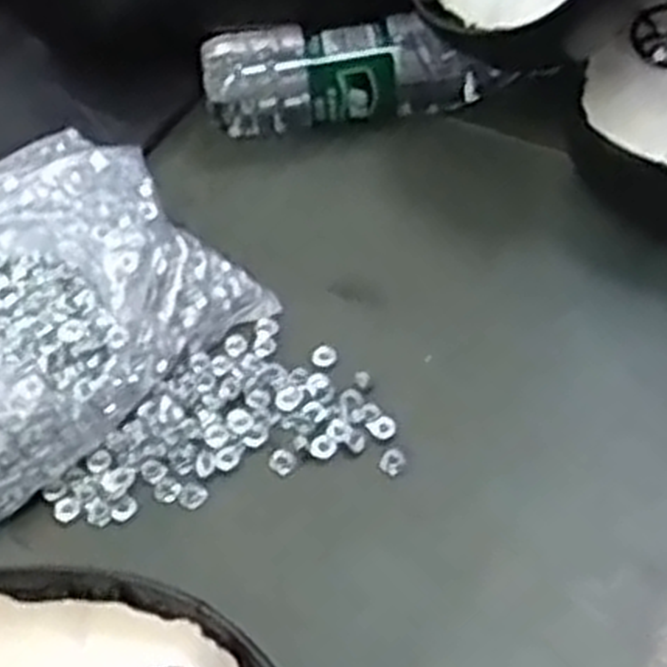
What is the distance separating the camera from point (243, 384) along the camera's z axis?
0.593 m

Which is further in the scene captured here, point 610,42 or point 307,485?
point 610,42

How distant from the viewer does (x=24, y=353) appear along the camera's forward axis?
55.9 cm

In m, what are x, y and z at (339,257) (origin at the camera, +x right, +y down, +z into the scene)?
(0.003, -0.044, 0.652)

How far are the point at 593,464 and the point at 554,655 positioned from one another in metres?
0.099

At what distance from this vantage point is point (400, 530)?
21.25 inches

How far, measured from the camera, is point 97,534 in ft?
1.797

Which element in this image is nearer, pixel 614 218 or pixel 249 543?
pixel 249 543

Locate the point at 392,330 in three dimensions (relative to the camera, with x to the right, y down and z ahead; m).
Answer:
(0.032, -0.002, 0.613)

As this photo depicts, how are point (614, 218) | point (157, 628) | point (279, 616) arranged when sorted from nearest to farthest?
point (157, 628) → point (279, 616) → point (614, 218)

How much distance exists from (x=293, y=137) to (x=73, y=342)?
0.242 m

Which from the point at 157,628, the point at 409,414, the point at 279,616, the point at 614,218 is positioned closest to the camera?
the point at 157,628

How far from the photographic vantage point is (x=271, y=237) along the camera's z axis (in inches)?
25.81

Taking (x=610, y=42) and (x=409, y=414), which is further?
(x=610, y=42)

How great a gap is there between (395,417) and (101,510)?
15.5cm

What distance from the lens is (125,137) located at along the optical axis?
2.323ft

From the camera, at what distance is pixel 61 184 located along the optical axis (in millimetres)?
631

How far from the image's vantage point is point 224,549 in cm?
53.9

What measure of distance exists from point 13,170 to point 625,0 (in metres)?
0.360

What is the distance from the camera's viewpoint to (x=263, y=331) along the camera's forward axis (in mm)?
617

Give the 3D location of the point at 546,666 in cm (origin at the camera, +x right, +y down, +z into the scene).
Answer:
(9.2, 14.4, 49.7)

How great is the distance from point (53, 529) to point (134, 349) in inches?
3.85

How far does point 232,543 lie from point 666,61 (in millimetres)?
373
